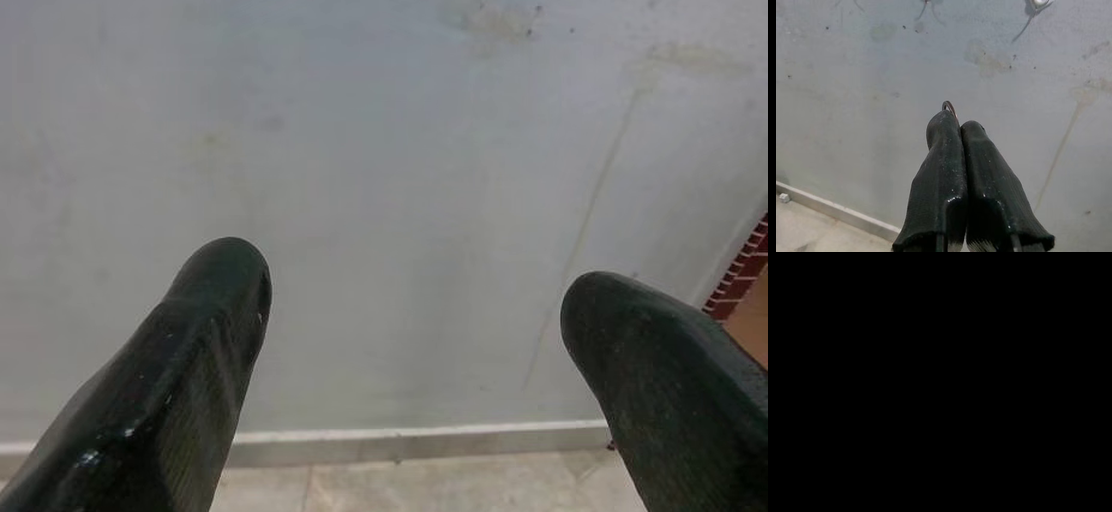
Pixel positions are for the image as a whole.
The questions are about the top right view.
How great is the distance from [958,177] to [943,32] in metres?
0.51

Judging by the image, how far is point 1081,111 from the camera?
500 millimetres

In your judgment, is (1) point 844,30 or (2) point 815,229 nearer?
(1) point 844,30

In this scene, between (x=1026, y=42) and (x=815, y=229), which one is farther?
(x=815, y=229)

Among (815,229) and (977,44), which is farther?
(815,229)

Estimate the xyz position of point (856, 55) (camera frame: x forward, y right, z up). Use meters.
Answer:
(0.613, -0.257, 0.194)

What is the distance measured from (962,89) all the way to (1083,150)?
1.123 ft

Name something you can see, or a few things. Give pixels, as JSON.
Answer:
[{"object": "thin metal key ring", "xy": [949, 106]}]

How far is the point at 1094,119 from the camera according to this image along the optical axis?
499mm

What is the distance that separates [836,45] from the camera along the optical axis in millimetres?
623

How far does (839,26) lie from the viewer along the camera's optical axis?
0.59 metres

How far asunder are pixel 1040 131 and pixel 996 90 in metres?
0.15

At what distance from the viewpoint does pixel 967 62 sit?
1.737ft

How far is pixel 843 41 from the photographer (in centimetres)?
61.0

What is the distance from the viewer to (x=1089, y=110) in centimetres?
49.5

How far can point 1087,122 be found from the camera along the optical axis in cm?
50.5

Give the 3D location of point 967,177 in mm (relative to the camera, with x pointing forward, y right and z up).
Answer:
(64, 6, -16)

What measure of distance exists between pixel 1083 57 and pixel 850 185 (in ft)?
2.85
